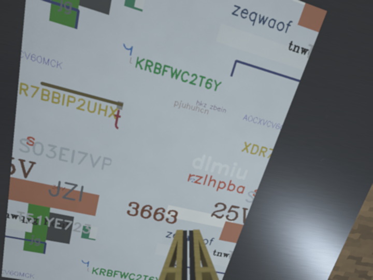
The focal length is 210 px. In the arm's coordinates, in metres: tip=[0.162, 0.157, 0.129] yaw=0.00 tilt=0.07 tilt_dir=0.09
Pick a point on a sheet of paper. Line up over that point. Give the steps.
Sheet of paper: at (145, 129)
Where the gripper would land: (181, 172)
Offset right in the image ≈ -0.029 m
Offset up in the image ≈ 0.040 m
Image right, in the arm's axes = (cos(yaw), sin(yaw)) = (cos(0.00), sin(0.00)) = (1.000, 0.000)
Image up, in the arm's axes = (-sin(yaw), cos(yaw)) = (0.000, 1.000)
Move = offset right × image right + offset up × image up = -0.029 × (1.000, 0.000) + 0.040 × (0.000, 1.000) = (-0.029, 0.040) m
New position = tip + move = (0.162, 0.157) + (-0.029, 0.040) = (0.133, 0.197) m
Distance to move = √((-0.029)² + 0.040²) = 0.049 m
Lined up already (within 0.02 m)? 0.049 ≥ 0.02, so no
